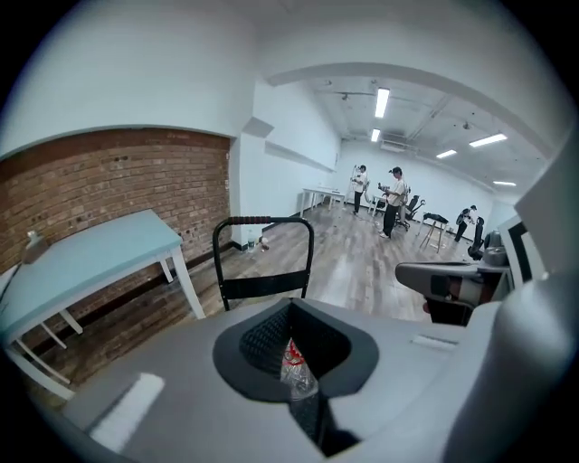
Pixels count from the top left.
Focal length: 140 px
Question: Which lies at the greater depth: the surface at (307, 185) or the surface at (287, 177)?
Answer: The surface at (307, 185) sits farther back.

Question: What is the depth value of the surface at (359, 246)?
Answer: It's 2.24 m away.

Question: Depth estimate for the surface at (232, 172), please.
Answer: Roughly 1.43 m.

Question: Which is nearest the camera out of the surface at (270, 146) and the surface at (334, 193)?
Answer: The surface at (270, 146), I think.

